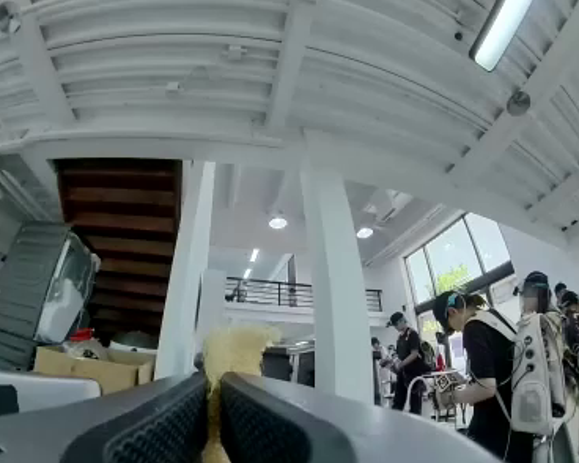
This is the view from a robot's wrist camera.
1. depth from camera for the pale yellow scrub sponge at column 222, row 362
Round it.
about 0.1 m
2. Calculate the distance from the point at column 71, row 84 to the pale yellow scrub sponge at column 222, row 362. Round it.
about 2.5 m
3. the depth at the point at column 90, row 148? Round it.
about 1.6 m
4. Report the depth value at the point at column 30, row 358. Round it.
about 0.8 m
